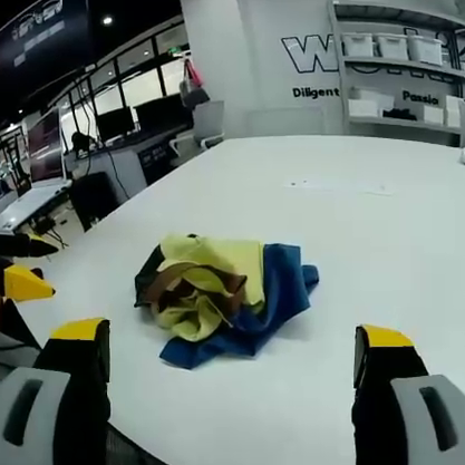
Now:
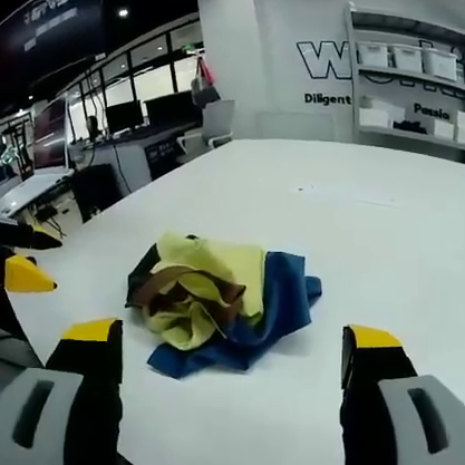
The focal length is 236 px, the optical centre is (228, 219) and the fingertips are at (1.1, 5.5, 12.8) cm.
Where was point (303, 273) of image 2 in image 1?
[300, 262]
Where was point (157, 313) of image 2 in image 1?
[166, 309]
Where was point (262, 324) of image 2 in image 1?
[265, 311]
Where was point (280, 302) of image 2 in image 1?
[280, 290]
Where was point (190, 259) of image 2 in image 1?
[193, 256]
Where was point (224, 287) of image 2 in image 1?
[227, 278]
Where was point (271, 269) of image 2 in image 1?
[269, 259]
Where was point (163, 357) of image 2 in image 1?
[174, 350]
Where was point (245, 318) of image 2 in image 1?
[249, 306]
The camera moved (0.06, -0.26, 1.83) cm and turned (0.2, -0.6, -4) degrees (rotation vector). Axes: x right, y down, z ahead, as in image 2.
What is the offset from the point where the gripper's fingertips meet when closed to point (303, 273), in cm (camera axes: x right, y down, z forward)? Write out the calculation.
In image 1: (300, 262)
Lens distortion: small
With the camera's turn undone = (300, 262) rotated by (-0.2, 0.6, 4) degrees = (300, 268)
Disparity in y = 268 - 273 = -5 px, too small to triangulate
Estimated depth: about 23.3 cm
Right of the camera: about 7.9 cm
Down from the camera: about 5.7 cm
From the fingertips = (right, down, depth) - fingertips = (7.9, 5.7, 23.3) - (1.1, 5.5, 12.8) = (6.8, 0.2, 10.5) cm
Between the fingers? no
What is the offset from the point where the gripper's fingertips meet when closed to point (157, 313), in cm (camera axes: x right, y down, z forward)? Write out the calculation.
In image 1: (166, 309)
Lens distortion: too large to triangulate
Estimated depth: about 24.2 cm
Right of the camera: about -8.0 cm
Down from the camera: about 10.7 cm
From the fingertips = (right, down, depth) - fingertips = (-8.0, 10.7, 24.2) - (1.1, 5.5, 12.8) = (-9.1, 5.2, 11.4) cm
Between the fingers? no
